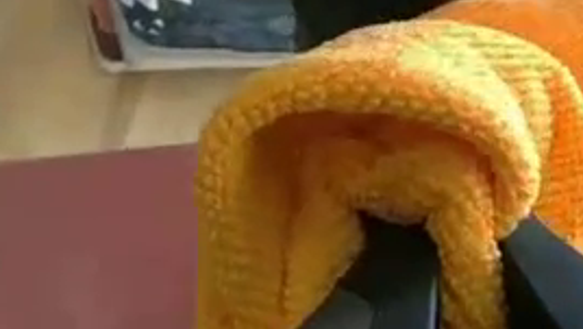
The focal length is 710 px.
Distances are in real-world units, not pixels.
<question>Point x=207, y=177 to point x=240, y=260, how far?</question>
<answer>1.2cm</answer>
<question>I want to know how far point x=429, y=164 is from the camera.
A. 4.3cm
B. 8.5cm
C. 2.2cm
D. 1.1cm</question>
<answer>B</answer>
<question>Tell me the distance between the camera and point x=240, y=260.
A. 9.8cm
B. 2.8cm
C. 6.4cm
D. 4.2cm</question>
<answer>A</answer>
<question>What distance separates point x=375, y=83 from the camera?
A. 2.2cm
B. 4.3cm
C. 8.6cm</question>
<answer>C</answer>
<question>What's the distance from my viewpoint to point x=501, y=306?
A. 11.1cm
B. 7.9cm</question>
<answer>B</answer>
<question>Check whether the distance from the camera to point x=194, y=138 is below 70cm.
A. No
B. Yes</question>
<answer>B</answer>
<question>Please tell me the depth of point x=207, y=177 as seen from the camera.
A. 17.1cm
B. 29.6cm
C. 9.8cm
D. 5.7cm</question>
<answer>C</answer>
